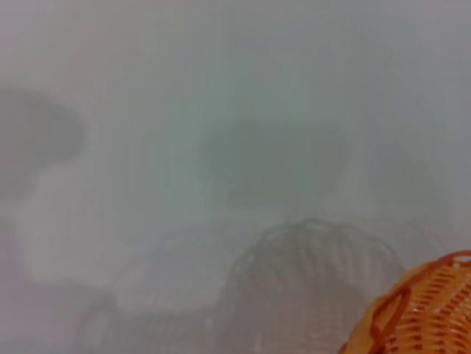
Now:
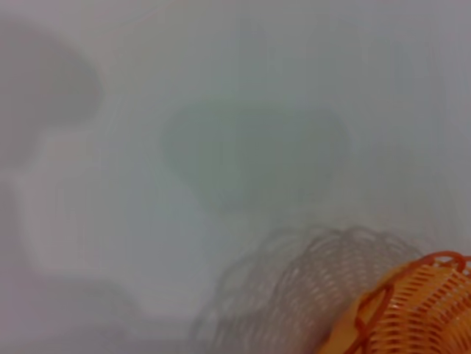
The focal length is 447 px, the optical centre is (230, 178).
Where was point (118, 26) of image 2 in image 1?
[153, 114]
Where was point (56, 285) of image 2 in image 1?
[129, 316]
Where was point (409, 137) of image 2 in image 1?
[404, 158]
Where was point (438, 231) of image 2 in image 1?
[440, 237]
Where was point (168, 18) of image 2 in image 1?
[190, 99]
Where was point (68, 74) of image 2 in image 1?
[121, 157]
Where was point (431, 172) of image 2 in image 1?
[428, 186]
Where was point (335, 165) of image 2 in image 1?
[338, 193]
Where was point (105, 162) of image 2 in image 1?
[154, 219]
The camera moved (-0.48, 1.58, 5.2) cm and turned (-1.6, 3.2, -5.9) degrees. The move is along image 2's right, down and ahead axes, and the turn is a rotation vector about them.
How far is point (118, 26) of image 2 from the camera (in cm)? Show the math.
In image 1: (153, 114)
Lens distortion: small
Corrected for the turn = (153, 114) rotated by (1.6, -3.2, 5.9) degrees = (134, 91)
Disparity in y = 91 − 26 = 65 px
Pixels from centre = 91 − 178 = -87 px
Depth = (focal length × move down − pixels from centre × move ahead) ÷ disparity = (447 × 1.58 − (-87) × 5.2) ÷ 65 = (706.26 − (-452.4)) ÷ 65 = 1158.66 ÷ 65 = 17.8 cm
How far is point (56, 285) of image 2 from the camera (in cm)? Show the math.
In image 1: (129, 316)
Lens distortion: small
Corrected for the turn = (129, 316) rotated by (1.6, -3.2, 5.9) degrees = (90, 292)
Disparity in x = 90 − 56 = 34 px
Pixels from centre = 90 − 230 = -140 px
Depth = (focal length × move right − pixels from centre × move ahead) ÷ disparity = (447 × (-0.48) − (-140) × 5.2) ÷ 34 = (-214.56 − (-728)) ÷ 34 = 513.44 ÷ 34 = 15.1 cm
